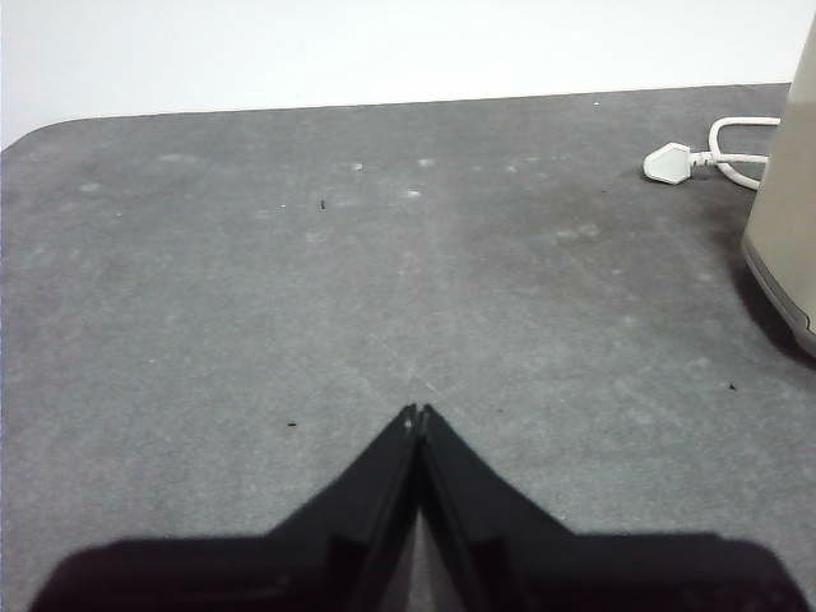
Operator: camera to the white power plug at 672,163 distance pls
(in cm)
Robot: Approx. 49cm
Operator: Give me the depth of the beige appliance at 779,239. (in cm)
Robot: Approx. 32cm
